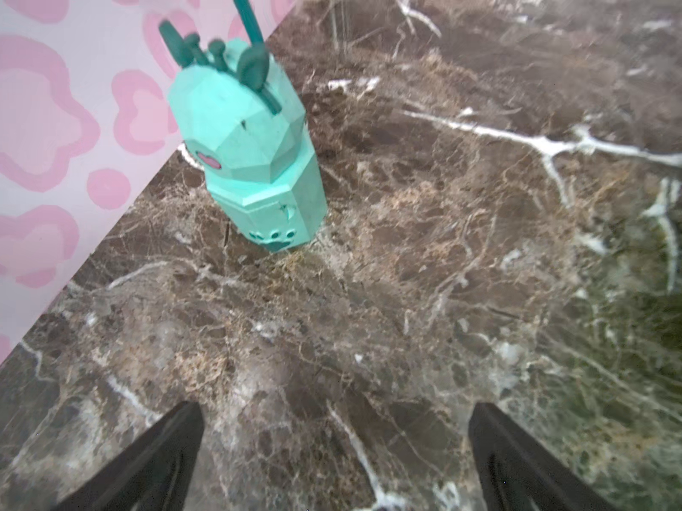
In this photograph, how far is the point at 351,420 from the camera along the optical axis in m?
0.143

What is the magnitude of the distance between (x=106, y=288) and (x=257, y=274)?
104 mm

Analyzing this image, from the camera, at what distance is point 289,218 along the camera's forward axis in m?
0.159

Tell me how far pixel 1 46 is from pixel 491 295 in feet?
1.070

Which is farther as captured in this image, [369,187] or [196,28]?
[196,28]

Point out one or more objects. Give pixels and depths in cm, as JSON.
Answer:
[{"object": "teal toy", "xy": [253, 146], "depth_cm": 11.6}]

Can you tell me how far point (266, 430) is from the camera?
14.5cm

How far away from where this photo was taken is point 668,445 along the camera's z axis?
0.128 m

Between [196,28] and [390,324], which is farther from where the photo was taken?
[196,28]

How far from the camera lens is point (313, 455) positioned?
0.139m

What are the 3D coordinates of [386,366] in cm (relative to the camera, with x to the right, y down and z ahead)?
(2.4, 5.5, 15.1)

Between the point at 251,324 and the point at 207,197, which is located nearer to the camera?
the point at 251,324

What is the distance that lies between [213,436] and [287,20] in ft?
1.124

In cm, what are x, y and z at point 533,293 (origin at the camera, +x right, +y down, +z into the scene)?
(10.5, 1.9, 15.8)

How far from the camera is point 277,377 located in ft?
0.508

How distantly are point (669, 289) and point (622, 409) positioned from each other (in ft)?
0.219

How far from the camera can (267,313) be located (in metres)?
0.169

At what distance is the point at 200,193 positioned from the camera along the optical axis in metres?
0.211
